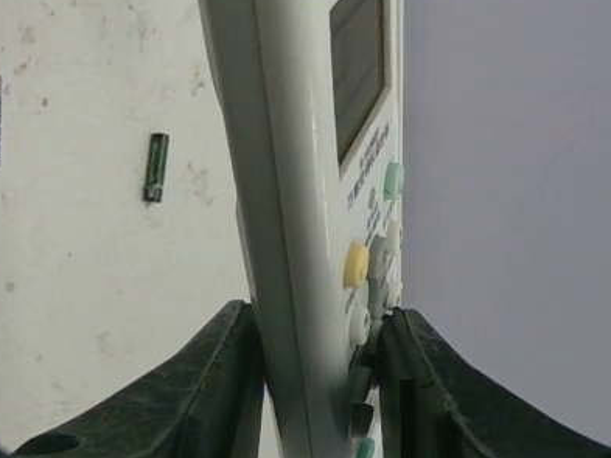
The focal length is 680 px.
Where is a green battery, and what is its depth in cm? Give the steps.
Location: (156, 163)
Opposite edges: (151, 203), (160, 132)
Size in pixels = √((160 − 151)² + (203 − 132)²) = 72 px
True size ≈ 4.4 cm
Depth = focal length × true size ÷ size in pixels = 680 × 4.4 ÷ 72 = 41.6 cm
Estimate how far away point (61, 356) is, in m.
0.364
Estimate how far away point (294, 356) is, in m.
0.110
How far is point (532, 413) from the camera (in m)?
0.082
